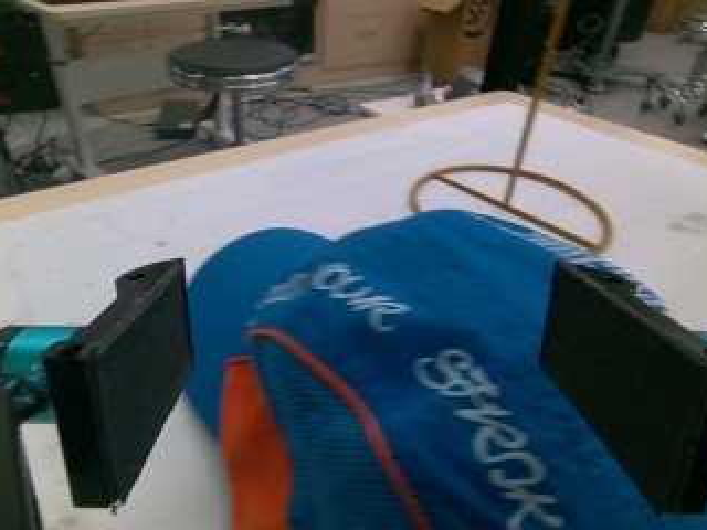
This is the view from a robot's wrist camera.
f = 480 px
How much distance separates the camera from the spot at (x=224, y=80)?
Roughly 102.1cm.

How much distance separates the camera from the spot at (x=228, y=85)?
Roughly 102.6cm.

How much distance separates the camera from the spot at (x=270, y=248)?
Roughly 28.6cm.

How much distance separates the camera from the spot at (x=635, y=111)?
Roughly 279.7cm.

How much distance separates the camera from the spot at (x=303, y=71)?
Roughly 276.4cm.

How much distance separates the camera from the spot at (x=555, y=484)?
Roughly 11.4cm.

